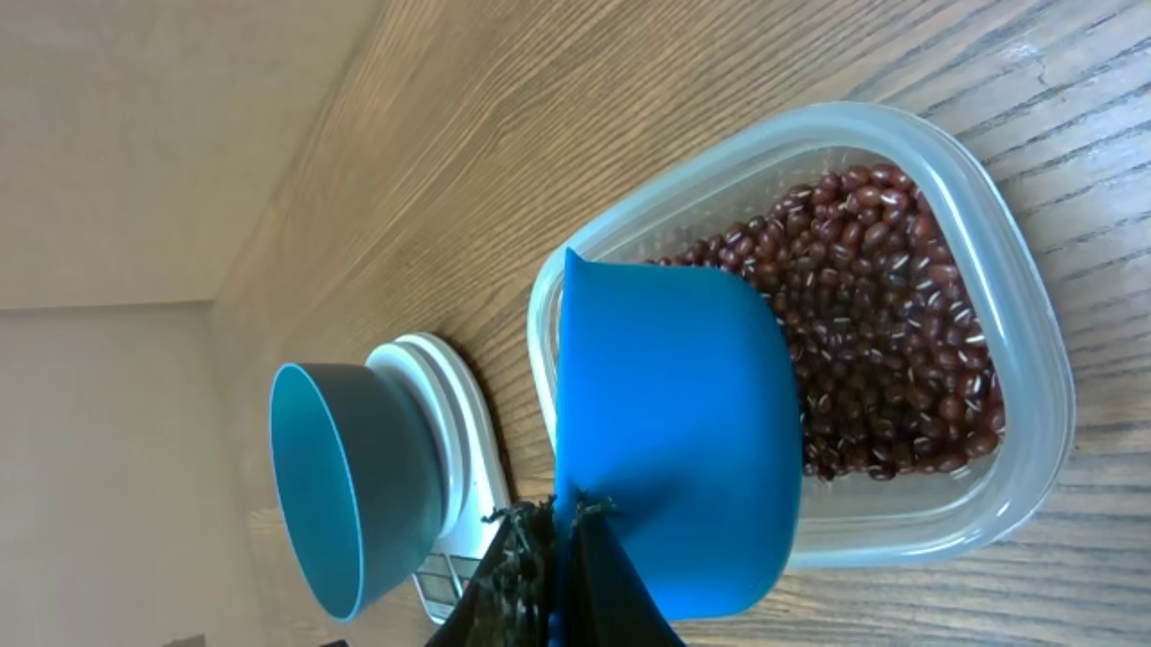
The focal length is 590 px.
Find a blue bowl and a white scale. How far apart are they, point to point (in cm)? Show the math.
Blue bowl: pixel (353, 446), depth: about 32.3 cm
White scale: pixel (418, 360), depth: about 38.9 cm
Gap in the image plane: about 4.8 cm
Depth gap = 38.9 - 32.3 = 6.6 cm
Total distance = sqrt(gap in the image plane^2 + depth gap^2) = sqrt(4.8^2 + 6.6^2) = 8.2 cm
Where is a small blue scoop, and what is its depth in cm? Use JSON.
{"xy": [677, 432], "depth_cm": 10.3}
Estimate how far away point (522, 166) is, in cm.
34.1
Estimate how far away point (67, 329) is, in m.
0.947
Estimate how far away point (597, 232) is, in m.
0.197
